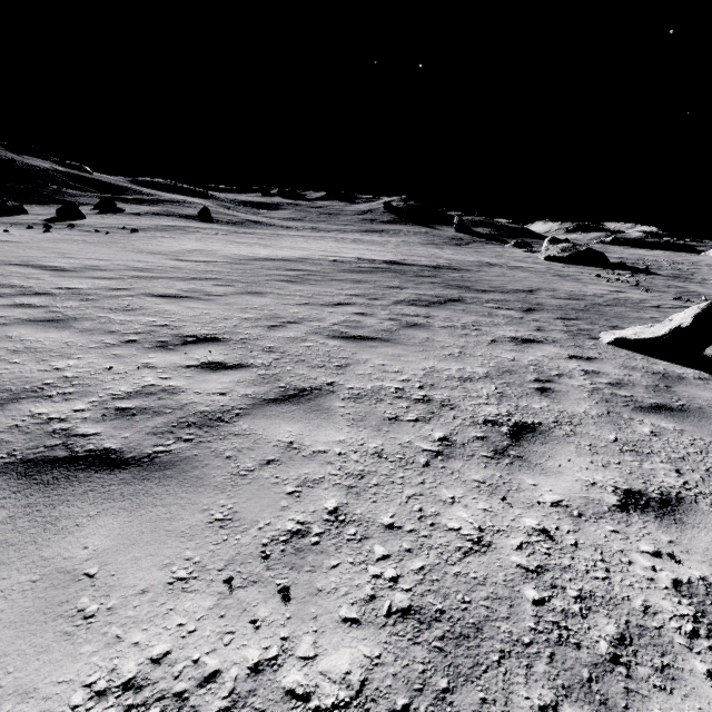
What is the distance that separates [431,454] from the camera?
282 cm

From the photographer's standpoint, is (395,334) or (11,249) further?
(11,249)

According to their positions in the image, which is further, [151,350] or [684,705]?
[151,350]

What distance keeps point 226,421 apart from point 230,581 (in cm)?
153

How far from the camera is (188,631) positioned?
1399 millimetres

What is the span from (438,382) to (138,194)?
70491mm

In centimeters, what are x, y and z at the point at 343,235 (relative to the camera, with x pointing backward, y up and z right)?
(-4706, 1596, -169)

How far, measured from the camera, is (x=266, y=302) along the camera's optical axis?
7848mm

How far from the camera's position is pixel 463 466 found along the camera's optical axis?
2.71 meters

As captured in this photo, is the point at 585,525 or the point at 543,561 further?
the point at 585,525

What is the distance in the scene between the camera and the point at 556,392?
4.43m

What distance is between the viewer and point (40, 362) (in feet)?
12.2

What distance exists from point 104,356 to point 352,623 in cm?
397

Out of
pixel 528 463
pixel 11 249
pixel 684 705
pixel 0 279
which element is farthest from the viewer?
pixel 11 249

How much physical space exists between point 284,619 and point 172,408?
213cm

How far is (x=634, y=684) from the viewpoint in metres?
1.38

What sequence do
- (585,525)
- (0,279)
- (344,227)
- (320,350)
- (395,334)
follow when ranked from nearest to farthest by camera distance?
(585,525)
(320,350)
(395,334)
(0,279)
(344,227)

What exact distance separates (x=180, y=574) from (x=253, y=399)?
1.87 meters

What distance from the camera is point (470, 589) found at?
1.71m

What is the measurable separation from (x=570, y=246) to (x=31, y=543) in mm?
44728

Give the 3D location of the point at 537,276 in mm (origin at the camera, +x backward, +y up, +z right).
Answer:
(-19766, 4416, 10099)

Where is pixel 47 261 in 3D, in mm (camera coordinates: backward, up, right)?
(-9977, 2634, -8652)

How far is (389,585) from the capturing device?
168 centimetres
